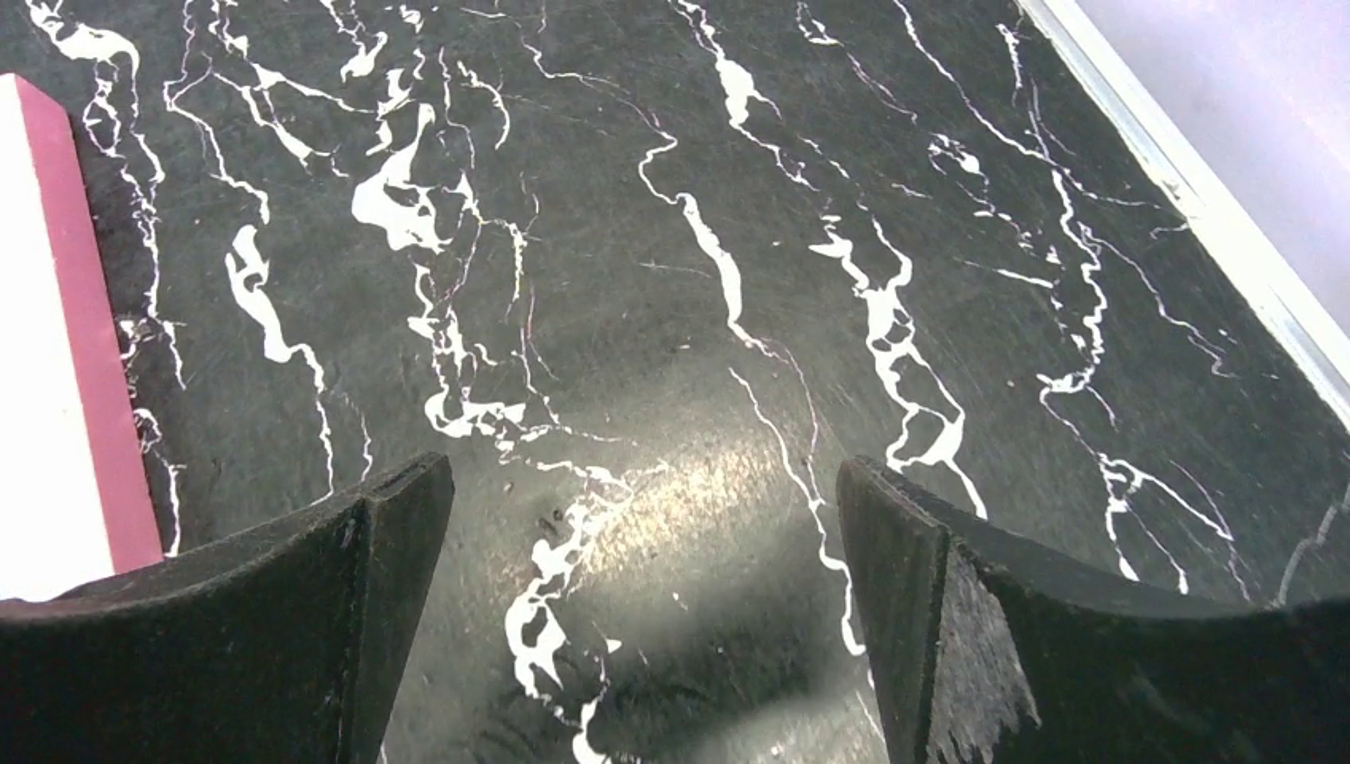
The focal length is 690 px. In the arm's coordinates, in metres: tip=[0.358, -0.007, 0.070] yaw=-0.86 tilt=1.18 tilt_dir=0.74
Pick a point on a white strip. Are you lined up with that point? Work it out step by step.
White strip: at (1244, 253)
Where the gripper would land if lowered vertically: (658, 508)
Offset right in the image ≈ 0.193 m
Offset up in the image ≈ 0.082 m
Image right, in the arm's axes = (cos(yaw), sin(yaw)) = (cos(-0.86), sin(-0.86)) = (0.652, -0.758)
Image up, in the arm's axes = (-sin(yaw), cos(yaw)) = (0.758, 0.652)
Move = offset right · image right + offset up · image up = 0.193 · (0.652, -0.758) + 0.082 · (0.758, 0.652) = (0.188, -0.093) m
Target = tip + move = (0.358, -0.007) + (0.188, -0.093) = (0.546, -0.100) m
Length of the move = √(0.188² + (-0.093)²) = 0.210 m
Lined up (within 0.02 m)? 0.210 ≥ 0.02, so no
